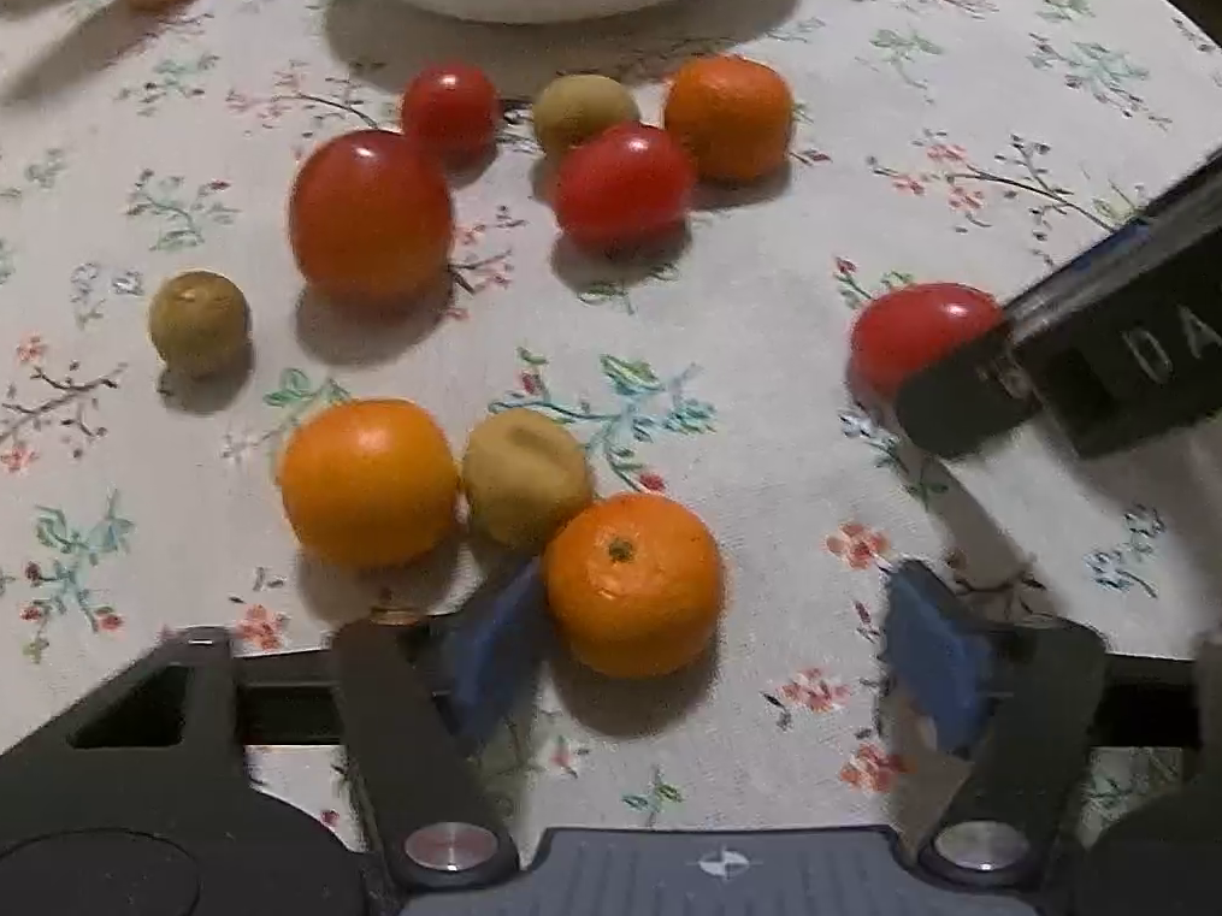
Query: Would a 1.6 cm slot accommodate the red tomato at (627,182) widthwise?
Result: no
